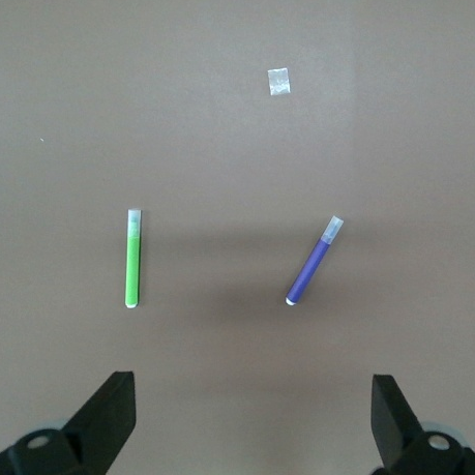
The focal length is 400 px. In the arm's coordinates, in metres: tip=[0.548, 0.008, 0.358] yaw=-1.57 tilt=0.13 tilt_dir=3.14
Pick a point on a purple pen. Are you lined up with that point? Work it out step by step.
Purple pen: at (333, 227)
Spot straight below the gripper: (272, 217)
Offset right in the picture ≈ 0.080 m
Offset up in the picture ≈ -0.015 m
Picture right, in the arm's axes = (cos(yaw), sin(yaw)) = (cos(-1.57), sin(-1.57)) = (0.001, -1.000)
Picture up, in the arm's axes = (-sin(yaw), cos(yaw)) = (1.000, 0.001)
Move = offset right · picture right + offset up · picture up = 0.080 · (0.001, -1.000) + (-0.015) · (1.000, 0.001) = (-0.015, -0.080) m
Goal = tip + move = (0.548, 0.008) + (-0.015, -0.080) = (0.533, -0.072) m
Distance to move = √((-0.015)² + (-0.080)²) = 0.081 m
Lined up (within 0.02 m)? 0.081 ≥ 0.02, so no
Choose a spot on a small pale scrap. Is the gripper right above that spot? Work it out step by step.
Small pale scrap: at (278, 77)
Spot straight below the gripper: (272, 217)
Offset right in the picture ≈ 0.013 m
Offset up in the picture ≈ 0.172 m
Picture right, in the arm's axes = (cos(yaw), sin(yaw)) = (cos(-1.57), sin(-1.57)) = (0.001, -1.000)
Picture up, in the arm's axes = (-sin(yaw), cos(yaw)) = (1.000, 0.001)
Move = offset right · picture right + offset up · picture up = 0.013 · (0.001, -1.000) + 0.172 · (1.000, 0.001) = (0.172, -0.013) m
Goal = tip + move = (0.548, 0.008) + (0.172, -0.013) = (0.720, -0.005) m
Distance to move = √(0.172² + (-0.013)²) = 0.172 m
Lined up (within 0.02 m)? 0.172 ≥ 0.02, so no
